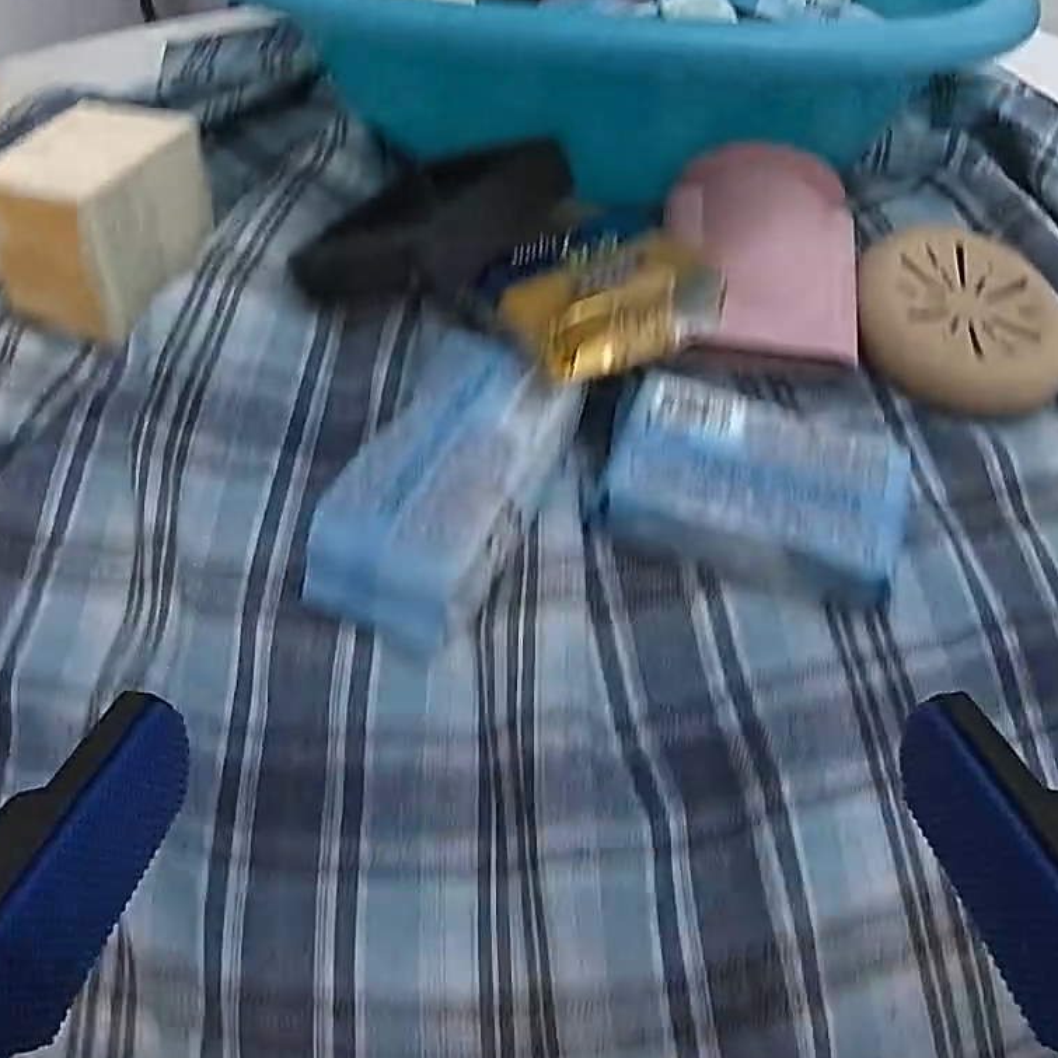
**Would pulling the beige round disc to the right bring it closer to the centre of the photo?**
No

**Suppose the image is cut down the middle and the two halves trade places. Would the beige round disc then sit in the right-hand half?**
No

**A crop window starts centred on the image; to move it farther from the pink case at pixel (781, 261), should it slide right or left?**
Left

